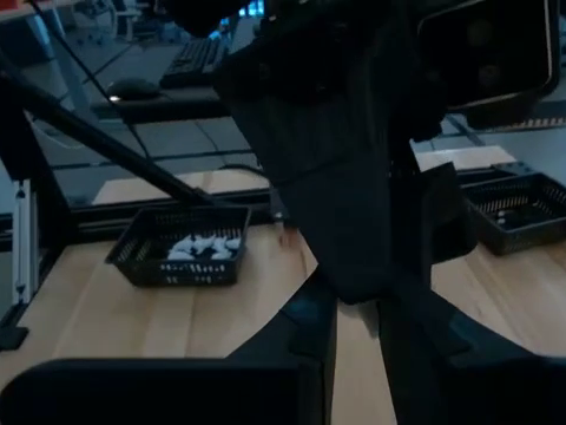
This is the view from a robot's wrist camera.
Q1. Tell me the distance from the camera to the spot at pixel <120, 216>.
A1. 23.4 inches

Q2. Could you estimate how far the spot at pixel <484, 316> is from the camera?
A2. 15.8 inches

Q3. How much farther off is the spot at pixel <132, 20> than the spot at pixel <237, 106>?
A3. 143.1 inches

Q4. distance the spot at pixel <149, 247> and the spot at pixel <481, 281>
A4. 16.9 inches

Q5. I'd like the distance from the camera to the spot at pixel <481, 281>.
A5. 17.5 inches

